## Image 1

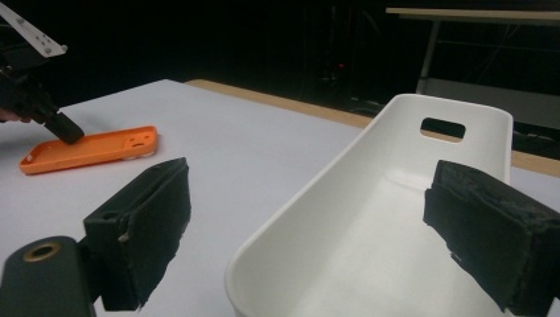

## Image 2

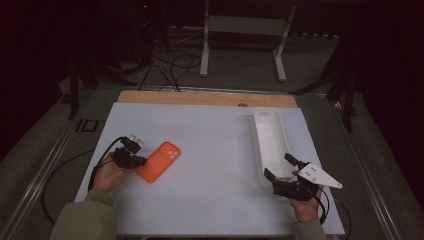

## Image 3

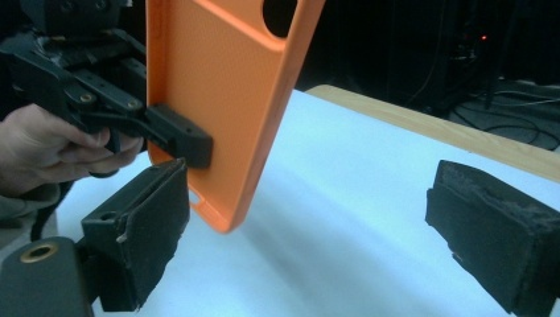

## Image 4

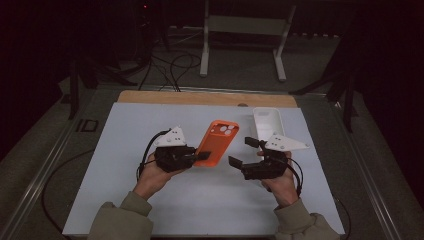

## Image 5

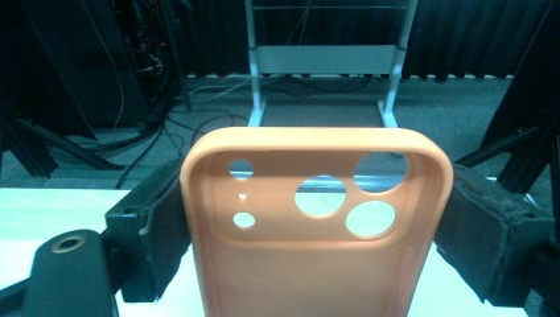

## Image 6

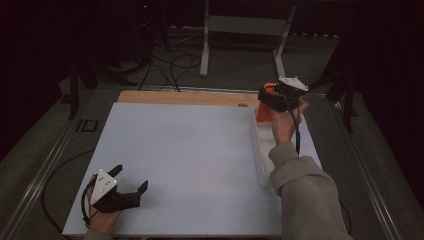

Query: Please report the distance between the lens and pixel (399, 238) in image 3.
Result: It's roughly 29.9 centimeters from the lens.
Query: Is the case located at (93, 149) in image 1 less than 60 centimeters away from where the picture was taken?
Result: yes
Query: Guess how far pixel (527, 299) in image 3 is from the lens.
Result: I'd estimate 6.3 centimeters.
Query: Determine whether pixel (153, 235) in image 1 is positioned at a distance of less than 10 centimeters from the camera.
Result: yes
